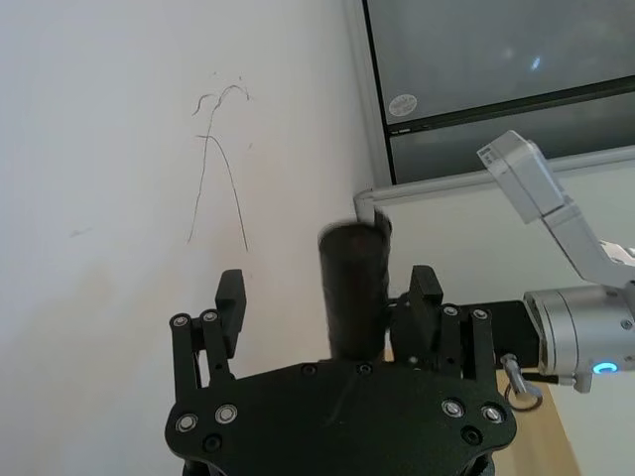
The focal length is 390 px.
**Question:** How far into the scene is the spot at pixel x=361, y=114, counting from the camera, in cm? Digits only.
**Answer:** 105

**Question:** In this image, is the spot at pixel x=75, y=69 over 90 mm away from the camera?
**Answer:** Yes

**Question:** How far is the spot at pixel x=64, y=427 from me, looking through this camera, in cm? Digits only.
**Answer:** 17

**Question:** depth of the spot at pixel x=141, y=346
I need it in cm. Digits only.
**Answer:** 22

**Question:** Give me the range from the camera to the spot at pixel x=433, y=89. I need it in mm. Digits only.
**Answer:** 1176

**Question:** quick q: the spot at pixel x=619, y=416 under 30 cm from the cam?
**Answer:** No

